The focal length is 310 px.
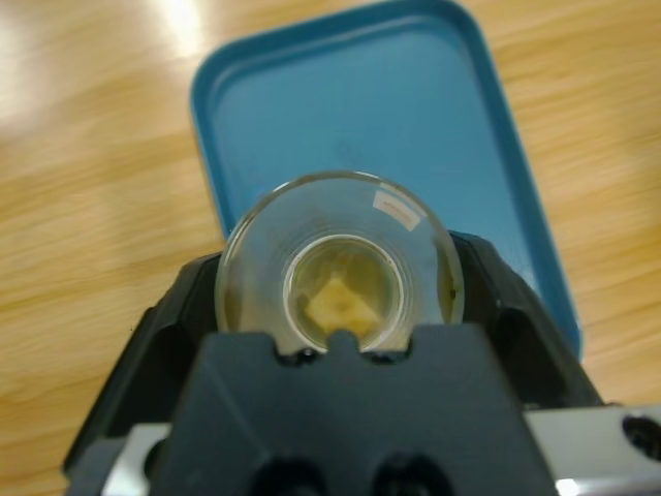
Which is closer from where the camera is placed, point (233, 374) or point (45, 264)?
point (233, 374)

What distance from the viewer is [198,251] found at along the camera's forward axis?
175mm

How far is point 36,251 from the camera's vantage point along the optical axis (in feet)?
0.58

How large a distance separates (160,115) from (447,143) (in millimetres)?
169

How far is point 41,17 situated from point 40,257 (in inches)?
6.28

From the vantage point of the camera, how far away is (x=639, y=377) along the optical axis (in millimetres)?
167

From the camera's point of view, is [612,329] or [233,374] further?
[612,329]

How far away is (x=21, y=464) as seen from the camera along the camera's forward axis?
170 mm

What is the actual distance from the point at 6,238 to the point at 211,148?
0.445 feet

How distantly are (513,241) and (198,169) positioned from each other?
0.603ft

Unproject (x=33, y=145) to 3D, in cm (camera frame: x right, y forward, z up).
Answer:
(-18.5, 18.1, 7.5)

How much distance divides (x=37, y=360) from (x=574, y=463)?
0.25 m

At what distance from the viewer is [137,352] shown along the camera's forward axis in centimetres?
7.2

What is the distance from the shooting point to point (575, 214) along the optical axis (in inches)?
6.80

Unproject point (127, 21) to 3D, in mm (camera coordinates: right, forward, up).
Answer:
(-130, 184, 152)

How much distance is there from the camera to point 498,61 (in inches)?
7.03

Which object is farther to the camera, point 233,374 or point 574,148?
point 574,148

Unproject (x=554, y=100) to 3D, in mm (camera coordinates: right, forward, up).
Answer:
(126, 177, 97)

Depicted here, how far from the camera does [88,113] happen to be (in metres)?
0.18

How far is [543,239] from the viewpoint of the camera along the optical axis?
166 millimetres

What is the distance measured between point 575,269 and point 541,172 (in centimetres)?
5.8
